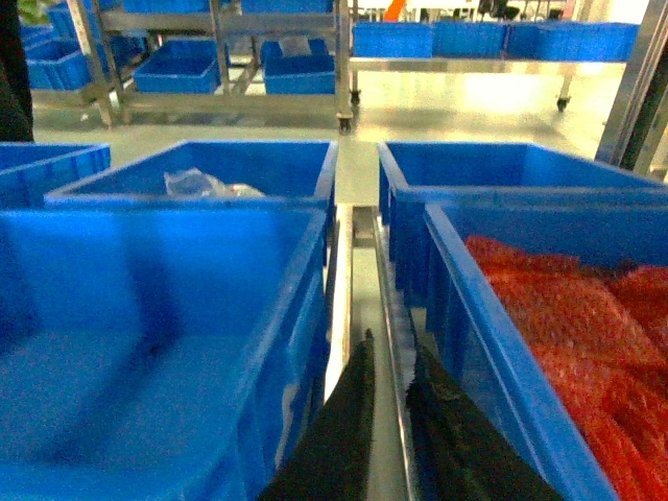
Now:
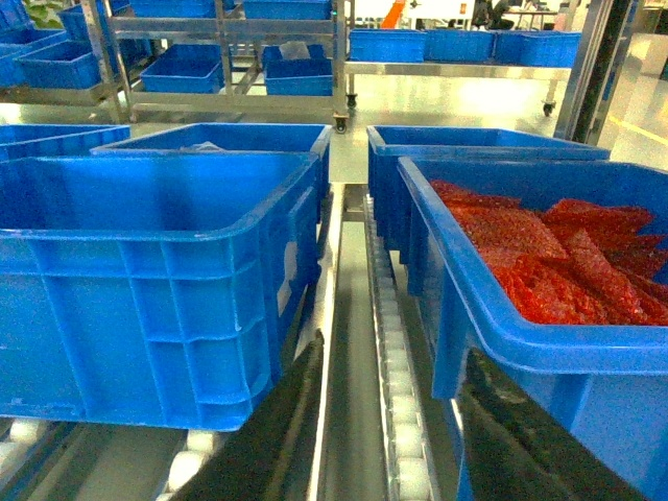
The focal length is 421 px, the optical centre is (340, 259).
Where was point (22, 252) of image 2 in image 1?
out of view
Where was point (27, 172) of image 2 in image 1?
out of view
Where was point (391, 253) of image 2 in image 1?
[414, 311]
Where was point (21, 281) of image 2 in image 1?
out of view
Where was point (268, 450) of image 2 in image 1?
on the gripper
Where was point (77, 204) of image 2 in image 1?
[28, 267]
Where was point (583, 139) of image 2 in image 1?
[634, 163]
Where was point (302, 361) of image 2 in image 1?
on the gripper
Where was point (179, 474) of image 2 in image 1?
out of view
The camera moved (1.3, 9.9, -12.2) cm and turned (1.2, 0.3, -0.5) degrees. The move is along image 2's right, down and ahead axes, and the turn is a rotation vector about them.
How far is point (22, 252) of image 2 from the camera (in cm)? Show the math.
Match in image 1: out of view, so can't triangulate
Depth by eye: about 27.7 cm
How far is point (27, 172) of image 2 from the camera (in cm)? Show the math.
Match in image 1: out of view, so can't triangulate
Depth by eye: about 60.6 cm
